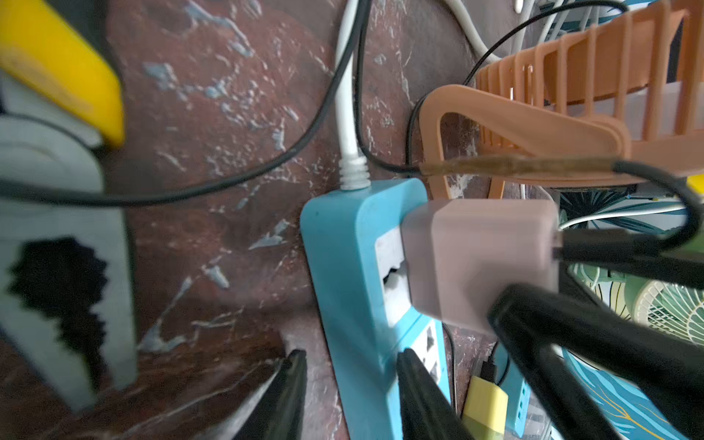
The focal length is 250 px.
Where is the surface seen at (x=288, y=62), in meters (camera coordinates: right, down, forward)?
(-0.024, -0.057, 0.095)

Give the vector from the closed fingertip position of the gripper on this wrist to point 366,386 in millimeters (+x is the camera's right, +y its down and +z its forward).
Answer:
(6, 12, 3)

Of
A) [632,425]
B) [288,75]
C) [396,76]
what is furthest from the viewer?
[632,425]

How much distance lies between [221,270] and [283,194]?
0.03 meters

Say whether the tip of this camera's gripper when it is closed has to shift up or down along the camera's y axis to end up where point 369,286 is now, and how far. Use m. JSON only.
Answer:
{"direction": "up", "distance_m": 0.029}

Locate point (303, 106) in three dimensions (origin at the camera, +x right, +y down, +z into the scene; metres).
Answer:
(-0.019, -0.043, 0.101)

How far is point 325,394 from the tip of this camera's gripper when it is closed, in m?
0.03

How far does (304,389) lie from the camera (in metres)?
0.09

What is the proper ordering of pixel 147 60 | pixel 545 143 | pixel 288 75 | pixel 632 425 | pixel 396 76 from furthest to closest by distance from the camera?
pixel 632 425, pixel 396 76, pixel 545 143, pixel 288 75, pixel 147 60

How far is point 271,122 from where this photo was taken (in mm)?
92

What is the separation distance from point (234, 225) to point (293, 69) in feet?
0.20

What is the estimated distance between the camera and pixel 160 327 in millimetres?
71

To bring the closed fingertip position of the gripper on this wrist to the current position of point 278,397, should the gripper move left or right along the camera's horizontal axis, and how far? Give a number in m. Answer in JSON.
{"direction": "left", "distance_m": 0.020}

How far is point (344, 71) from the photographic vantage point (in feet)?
0.35

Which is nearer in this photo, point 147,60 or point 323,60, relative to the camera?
point 147,60

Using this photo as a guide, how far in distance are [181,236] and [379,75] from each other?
0.12 meters

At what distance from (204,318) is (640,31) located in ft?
0.64

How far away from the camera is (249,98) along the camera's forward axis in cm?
8.6

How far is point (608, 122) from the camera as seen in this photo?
105mm

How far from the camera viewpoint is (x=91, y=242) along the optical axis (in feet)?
0.17

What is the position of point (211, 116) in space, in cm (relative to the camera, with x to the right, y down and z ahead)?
(-4.4, -3.1, 7.8)

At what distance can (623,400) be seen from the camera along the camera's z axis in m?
0.53

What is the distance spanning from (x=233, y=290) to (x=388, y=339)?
0.06 meters

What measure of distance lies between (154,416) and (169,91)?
8.8 centimetres

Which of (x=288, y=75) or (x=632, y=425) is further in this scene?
(x=632, y=425)

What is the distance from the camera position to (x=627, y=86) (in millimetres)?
104

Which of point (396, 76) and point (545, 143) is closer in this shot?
point (545, 143)
